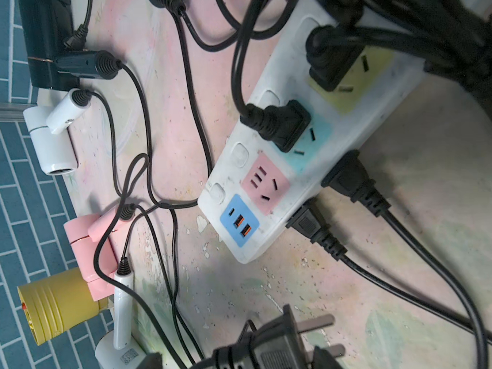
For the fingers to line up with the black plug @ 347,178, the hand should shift 7 cm right.
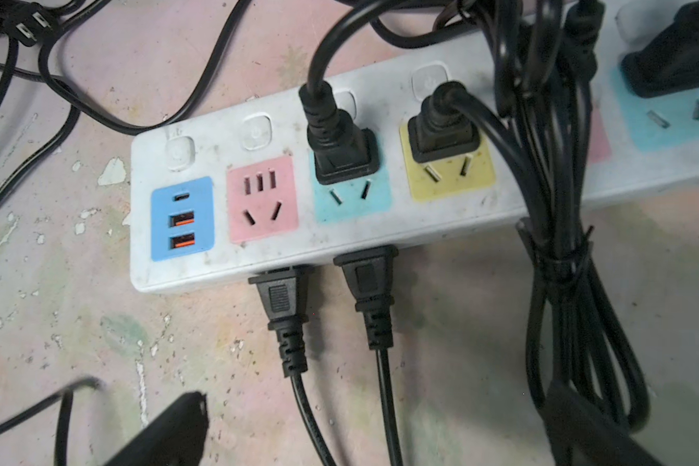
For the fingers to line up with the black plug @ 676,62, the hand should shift 11 cm right.
